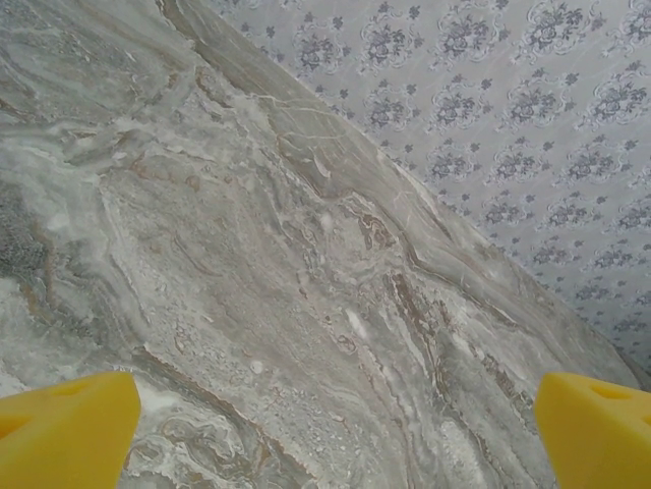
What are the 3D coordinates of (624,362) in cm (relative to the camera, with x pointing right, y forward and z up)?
(52.1, 70.0, -20.7)

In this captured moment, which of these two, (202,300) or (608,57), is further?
(608,57)

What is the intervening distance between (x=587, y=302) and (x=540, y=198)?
0.833 ft

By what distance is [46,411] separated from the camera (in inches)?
2.79

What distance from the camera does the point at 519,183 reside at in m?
0.546

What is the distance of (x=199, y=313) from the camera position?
1.007 ft

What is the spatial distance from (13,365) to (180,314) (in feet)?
0.331

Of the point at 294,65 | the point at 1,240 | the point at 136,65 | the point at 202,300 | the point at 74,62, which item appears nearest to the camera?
the point at 1,240

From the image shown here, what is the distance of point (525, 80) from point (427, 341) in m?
0.313

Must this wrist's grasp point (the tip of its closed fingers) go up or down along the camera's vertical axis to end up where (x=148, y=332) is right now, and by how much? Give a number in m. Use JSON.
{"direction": "down", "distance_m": 0.027}

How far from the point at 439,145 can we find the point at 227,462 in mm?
444

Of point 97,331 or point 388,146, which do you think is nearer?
point 97,331

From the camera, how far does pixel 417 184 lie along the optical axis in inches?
21.83

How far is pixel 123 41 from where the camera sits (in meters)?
0.372

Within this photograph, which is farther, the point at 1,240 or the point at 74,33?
the point at 74,33

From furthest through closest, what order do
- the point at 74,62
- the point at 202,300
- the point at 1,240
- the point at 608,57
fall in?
the point at 608,57 → the point at 74,62 → the point at 202,300 → the point at 1,240

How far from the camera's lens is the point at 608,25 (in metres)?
0.389

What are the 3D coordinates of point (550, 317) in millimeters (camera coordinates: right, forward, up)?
(344, 618, -112)

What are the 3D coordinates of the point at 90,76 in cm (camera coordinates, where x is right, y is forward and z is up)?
(-20.5, 33.7, 14.3)

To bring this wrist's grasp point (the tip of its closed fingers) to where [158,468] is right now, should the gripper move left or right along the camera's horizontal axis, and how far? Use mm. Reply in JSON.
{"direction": "left", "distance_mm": 110}

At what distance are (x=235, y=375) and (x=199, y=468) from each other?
0.213 feet

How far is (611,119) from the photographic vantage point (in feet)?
1.482

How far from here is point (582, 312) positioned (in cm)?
70.0

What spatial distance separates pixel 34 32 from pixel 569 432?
0.437m

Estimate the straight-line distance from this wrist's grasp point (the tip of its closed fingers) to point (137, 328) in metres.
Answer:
0.230

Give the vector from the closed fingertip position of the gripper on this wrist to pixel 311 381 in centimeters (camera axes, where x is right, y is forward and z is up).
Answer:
(-1.7, 24.4, -8.0)

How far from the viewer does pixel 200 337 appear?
300 mm
